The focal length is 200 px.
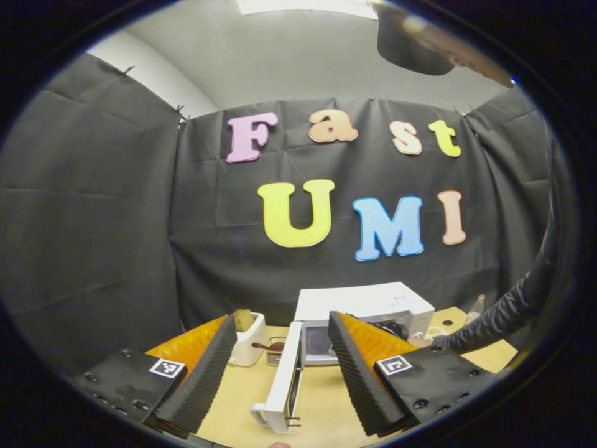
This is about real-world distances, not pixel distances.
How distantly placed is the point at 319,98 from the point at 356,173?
24.95 inches

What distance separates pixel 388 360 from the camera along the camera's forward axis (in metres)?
0.067

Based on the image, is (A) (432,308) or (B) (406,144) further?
(B) (406,144)

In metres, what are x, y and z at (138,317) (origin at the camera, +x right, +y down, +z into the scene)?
(-0.682, 0.465, 0.561)

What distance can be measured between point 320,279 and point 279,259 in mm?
215

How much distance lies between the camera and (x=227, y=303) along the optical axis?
2.845ft

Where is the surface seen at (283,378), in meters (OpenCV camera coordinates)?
(-0.018, 0.330, 0.266)

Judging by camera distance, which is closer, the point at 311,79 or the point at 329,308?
the point at 329,308

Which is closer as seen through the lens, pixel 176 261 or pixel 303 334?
pixel 303 334

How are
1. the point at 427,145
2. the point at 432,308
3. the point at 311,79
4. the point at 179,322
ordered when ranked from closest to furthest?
the point at 432,308 → the point at 179,322 → the point at 427,145 → the point at 311,79

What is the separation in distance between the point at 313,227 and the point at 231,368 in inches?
29.37

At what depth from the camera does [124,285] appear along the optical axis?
538mm

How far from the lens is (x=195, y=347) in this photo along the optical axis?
83 millimetres

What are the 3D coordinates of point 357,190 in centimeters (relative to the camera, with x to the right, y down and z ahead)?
(28.2, -18.0, 91.0)

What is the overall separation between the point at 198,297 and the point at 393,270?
998mm

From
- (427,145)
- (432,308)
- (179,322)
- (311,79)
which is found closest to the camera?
(432,308)

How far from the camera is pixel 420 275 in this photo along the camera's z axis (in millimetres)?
850

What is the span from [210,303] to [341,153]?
1.107 metres

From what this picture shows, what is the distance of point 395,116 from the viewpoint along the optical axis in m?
0.960

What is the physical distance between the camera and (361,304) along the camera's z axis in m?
0.584

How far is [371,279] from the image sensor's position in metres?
0.869

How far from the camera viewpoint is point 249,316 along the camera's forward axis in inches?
25.50

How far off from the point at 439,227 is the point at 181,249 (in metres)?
1.349
